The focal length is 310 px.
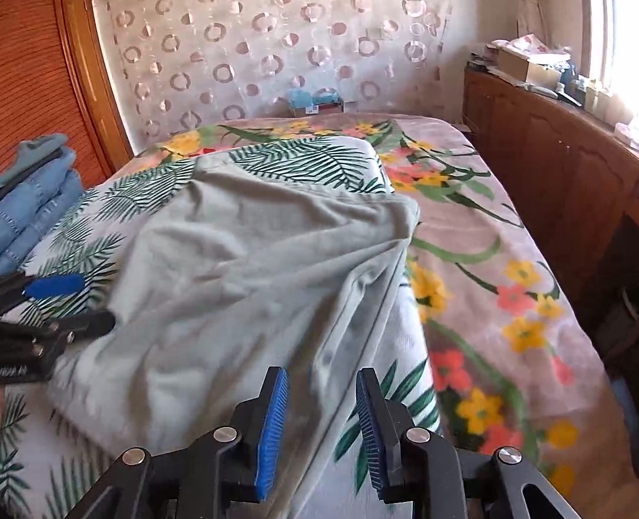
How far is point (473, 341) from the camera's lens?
1.441 feet

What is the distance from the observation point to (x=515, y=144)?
1224 millimetres

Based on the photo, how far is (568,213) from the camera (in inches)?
35.98

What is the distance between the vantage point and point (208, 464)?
0.061m

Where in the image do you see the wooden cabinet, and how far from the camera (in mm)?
(563,159), 899 mm

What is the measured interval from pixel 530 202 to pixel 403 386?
55.08 inches

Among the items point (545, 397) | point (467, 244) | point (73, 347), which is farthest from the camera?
point (467, 244)

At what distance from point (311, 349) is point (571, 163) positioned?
1.255 meters

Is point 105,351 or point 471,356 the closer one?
point 105,351

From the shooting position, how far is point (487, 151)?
4.961 ft

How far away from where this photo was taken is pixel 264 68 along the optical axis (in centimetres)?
168.9

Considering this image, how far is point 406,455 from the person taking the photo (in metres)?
0.069

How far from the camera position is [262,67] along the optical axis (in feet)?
5.532

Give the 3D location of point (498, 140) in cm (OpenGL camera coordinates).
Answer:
(92.6, 65.8, -137.1)

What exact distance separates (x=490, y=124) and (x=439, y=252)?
1311 millimetres

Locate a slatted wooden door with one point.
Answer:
(9, 84)

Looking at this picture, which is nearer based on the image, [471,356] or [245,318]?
[245,318]

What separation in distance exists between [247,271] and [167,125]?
86.82 inches

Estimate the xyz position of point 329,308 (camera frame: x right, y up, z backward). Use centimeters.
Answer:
(0.6, -2.9, -18.4)
